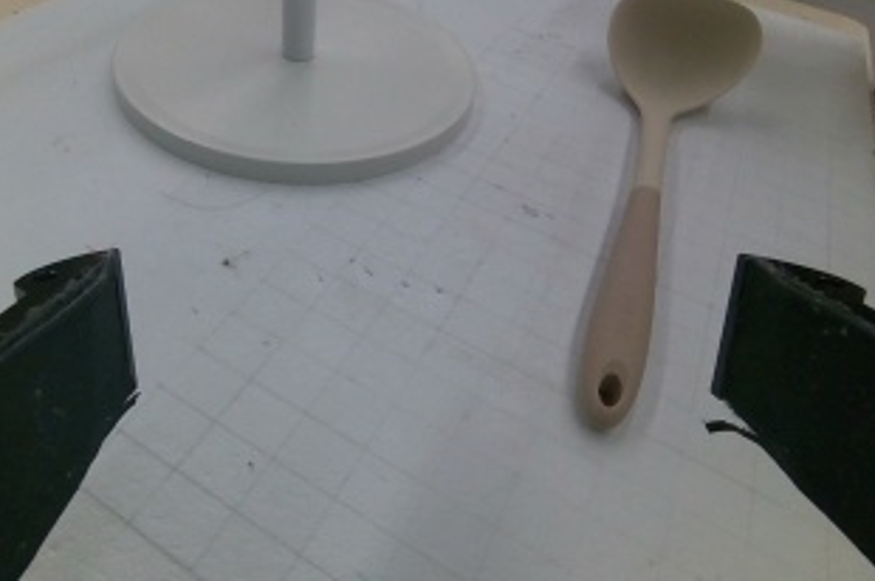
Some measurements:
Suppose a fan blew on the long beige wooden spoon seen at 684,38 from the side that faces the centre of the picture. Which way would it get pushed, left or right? right
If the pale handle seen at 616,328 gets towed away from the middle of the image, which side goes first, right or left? right
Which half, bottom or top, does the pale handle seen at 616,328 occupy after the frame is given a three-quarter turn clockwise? top
